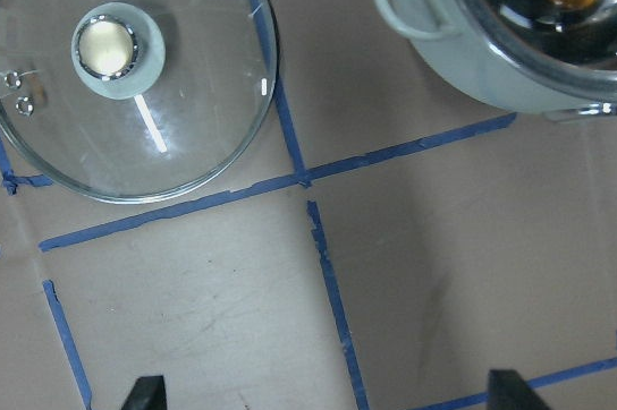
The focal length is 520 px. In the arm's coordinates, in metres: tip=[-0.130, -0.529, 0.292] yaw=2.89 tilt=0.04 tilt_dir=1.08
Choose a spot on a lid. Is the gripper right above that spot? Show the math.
Lid: at (188, 71)
Where the gripper would land: (300, 214)
Error right in the image: about -0.091 m
Error up in the image: about 0.120 m
Image right, in the arm's axes = (cos(yaw), sin(yaw)) = (cos(2.89), sin(2.89)) = (-0.969, 0.249)
Image up, in the arm's axes = (-sin(yaw), cos(yaw)) = (-0.249, -0.969)
Move = error right * image right + error up * image up = -0.091 * (-0.969, 0.249) + 0.120 * (-0.249, -0.969) = (0.058, -0.139) m
Target = tip + move = (-0.130, -0.529) + (0.058, -0.139) = (-0.072, -0.668) m
Length of the move = sqrt(0.058^2 + (-0.139)^2) = 0.151 m
Lined up (within 0.02 m)? 0.151 >= 0.02, so no
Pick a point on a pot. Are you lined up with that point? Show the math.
Pot: at (449, 60)
Where the gripper would land: (300, 214)
Error right in the image: about 0.097 m
Error up in the image: about 0.119 m
Image right, in the arm's axes = (cos(yaw), sin(yaw)) = (cos(2.89), sin(2.89)) = (-0.969, 0.249)
Image up, in the arm's axes = (-sin(yaw), cos(yaw)) = (-0.249, -0.969)
Move = error right * image right + error up * image up = 0.097 * (-0.969, 0.249) + 0.119 * (-0.249, -0.969) = (-0.124, -0.091) m
Target = tip + move = (-0.130, -0.529) + (-0.124, -0.091) = (-0.254, -0.620) m
Length of the move = sqrt((-0.124)^2 + (-0.091)^2) = 0.154 m
Lined up (within 0.02 m)? 0.154 >= 0.02, so no
